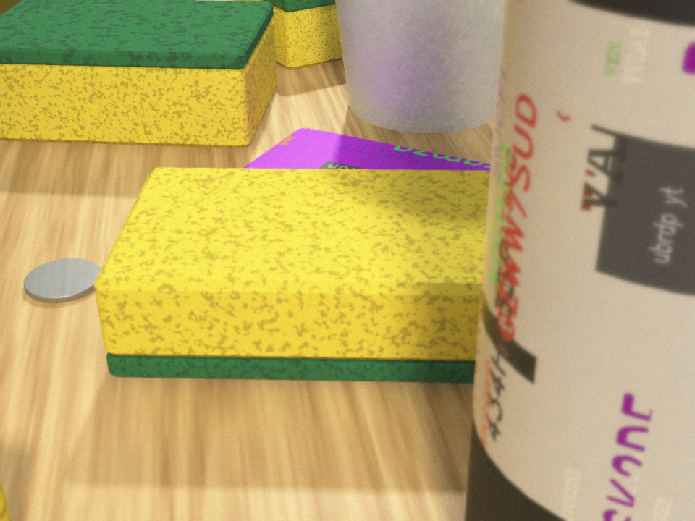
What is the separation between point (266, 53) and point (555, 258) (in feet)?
0.92

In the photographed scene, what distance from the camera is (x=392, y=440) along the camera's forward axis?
8.54 inches

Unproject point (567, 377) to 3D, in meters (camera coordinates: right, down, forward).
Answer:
(0.030, 0.016, 0.131)

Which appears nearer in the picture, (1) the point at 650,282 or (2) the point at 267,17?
(1) the point at 650,282

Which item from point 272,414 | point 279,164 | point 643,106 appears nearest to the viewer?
point 643,106

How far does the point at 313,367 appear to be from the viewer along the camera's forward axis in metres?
0.23

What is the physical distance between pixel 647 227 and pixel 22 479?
0.493 ft

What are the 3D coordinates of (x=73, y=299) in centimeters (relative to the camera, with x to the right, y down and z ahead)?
(-7.7, 1.1, 26.8)

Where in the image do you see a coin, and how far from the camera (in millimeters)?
[61, 280], 274 millimeters

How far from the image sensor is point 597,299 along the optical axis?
12.2 centimetres

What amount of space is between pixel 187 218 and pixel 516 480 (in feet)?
0.43

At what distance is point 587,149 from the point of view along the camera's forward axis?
115 millimetres

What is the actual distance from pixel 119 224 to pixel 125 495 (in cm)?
12.4

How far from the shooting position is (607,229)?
117 mm

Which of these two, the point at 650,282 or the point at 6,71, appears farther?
the point at 6,71

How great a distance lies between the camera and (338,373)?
0.766 feet

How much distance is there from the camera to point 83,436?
219 mm

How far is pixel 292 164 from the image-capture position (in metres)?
0.34
